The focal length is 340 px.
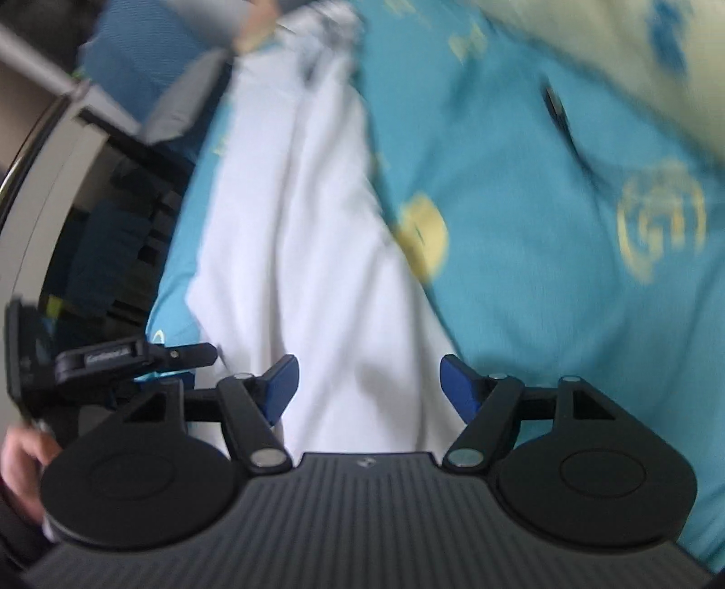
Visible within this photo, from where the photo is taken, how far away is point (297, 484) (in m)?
0.049

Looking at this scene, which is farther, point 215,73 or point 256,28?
point 215,73

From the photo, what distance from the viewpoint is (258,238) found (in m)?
0.293

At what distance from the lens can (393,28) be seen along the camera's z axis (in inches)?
15.17

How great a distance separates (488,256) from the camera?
0.213 metres

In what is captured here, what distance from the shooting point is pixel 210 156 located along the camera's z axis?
53.1 cm

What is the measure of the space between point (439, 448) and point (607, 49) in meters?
0.321

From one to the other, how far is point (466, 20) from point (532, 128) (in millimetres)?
222

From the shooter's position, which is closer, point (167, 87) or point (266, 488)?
point (266, 488)

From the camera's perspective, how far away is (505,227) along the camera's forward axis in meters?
0.216

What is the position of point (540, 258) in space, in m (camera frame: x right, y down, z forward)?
(0.112, -0.015, 0.199)

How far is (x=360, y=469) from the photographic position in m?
0.054

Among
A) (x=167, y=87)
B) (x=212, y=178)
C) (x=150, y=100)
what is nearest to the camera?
(x=212, y=178)

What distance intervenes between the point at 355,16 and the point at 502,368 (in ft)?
1.691

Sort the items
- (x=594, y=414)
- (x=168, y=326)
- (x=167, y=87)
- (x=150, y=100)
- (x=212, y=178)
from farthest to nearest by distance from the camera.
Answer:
(x=150, y=100)
(x=167, y=87)
(x=212, y=178)
(x=168, y=326)
(x=594, y=414)

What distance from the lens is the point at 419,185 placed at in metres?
0.254

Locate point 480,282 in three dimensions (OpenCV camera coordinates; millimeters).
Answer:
(72, 1, 210)

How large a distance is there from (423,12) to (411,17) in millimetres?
20

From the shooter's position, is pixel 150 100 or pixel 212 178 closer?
pixel 212 178

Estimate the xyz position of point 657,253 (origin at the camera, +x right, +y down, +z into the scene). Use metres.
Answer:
(0.197, -0.020, 0.166)

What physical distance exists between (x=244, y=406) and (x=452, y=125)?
27.6 centimetres

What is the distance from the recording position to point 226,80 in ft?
3.011

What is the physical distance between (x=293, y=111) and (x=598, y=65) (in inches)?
13.14
